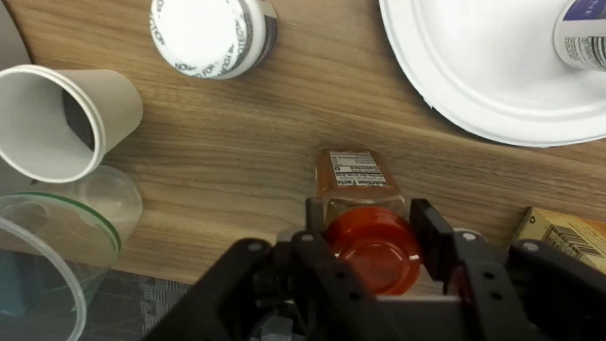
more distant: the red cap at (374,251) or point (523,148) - point (523,148)
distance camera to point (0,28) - 8.1 inches
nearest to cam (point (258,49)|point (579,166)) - point (258,49)
